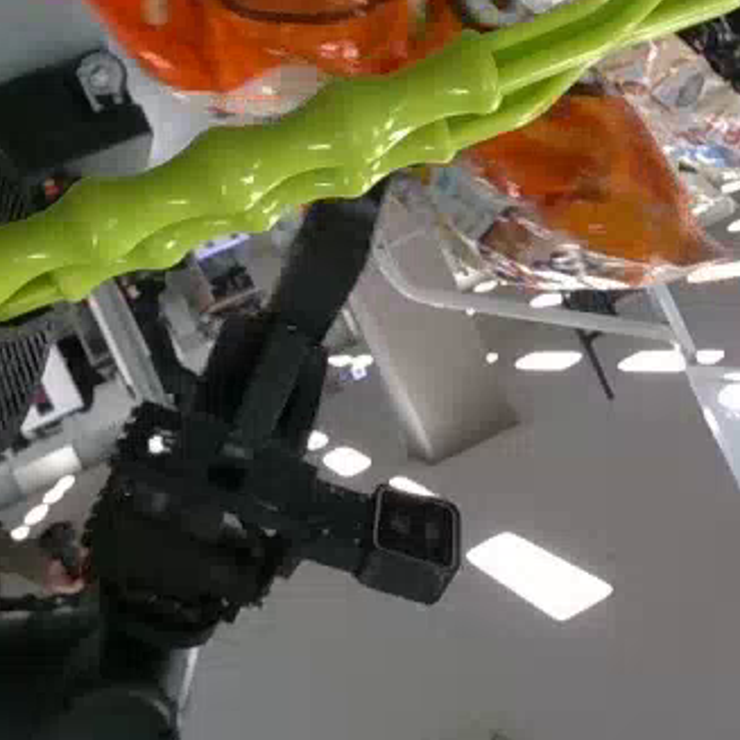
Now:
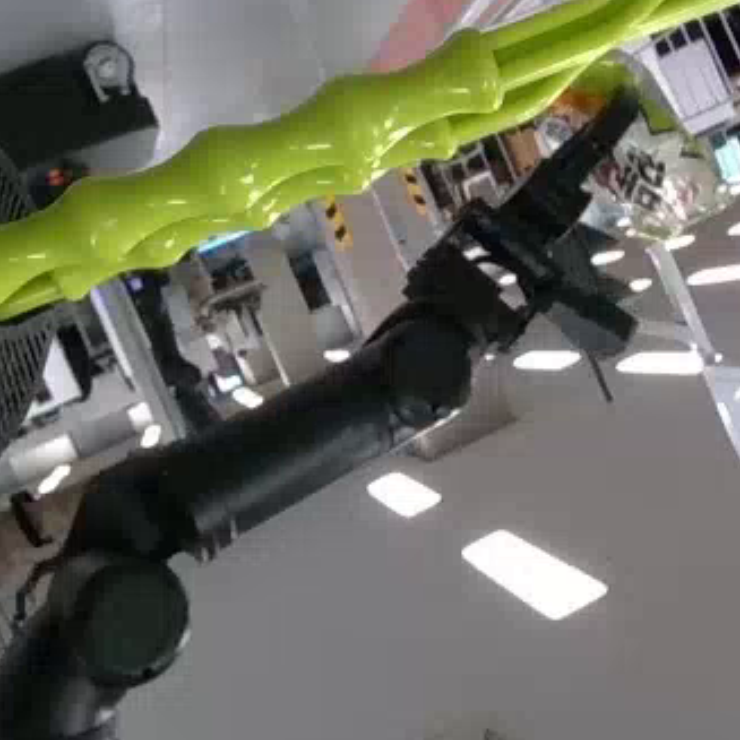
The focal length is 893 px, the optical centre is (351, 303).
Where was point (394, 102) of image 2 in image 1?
moved
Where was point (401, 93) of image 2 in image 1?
moved
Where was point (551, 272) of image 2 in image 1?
moved
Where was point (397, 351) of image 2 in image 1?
moved
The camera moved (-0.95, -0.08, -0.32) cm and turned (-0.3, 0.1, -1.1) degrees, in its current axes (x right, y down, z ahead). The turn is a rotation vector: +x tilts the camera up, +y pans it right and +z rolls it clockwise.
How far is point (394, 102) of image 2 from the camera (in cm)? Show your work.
Same point in image 1: it moved, so can't triangulate
Estimated depth ~ 16.2 cm
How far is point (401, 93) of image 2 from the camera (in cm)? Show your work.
Same point in image 1: it moved, so can't triangulate
Estimated depth ~ 16.4 cm
